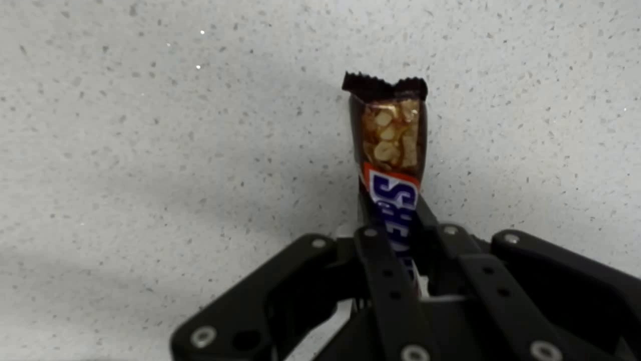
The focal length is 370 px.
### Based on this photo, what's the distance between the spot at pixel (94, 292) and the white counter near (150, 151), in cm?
8.6 centimetres.

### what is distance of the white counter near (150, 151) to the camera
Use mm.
172 millimetres.

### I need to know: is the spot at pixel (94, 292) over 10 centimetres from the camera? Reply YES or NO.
YES.

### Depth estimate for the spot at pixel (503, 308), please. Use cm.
8.2 centimetres.

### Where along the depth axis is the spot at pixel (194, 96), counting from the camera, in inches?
6.6 inches.

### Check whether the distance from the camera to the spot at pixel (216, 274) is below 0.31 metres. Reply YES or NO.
YES.

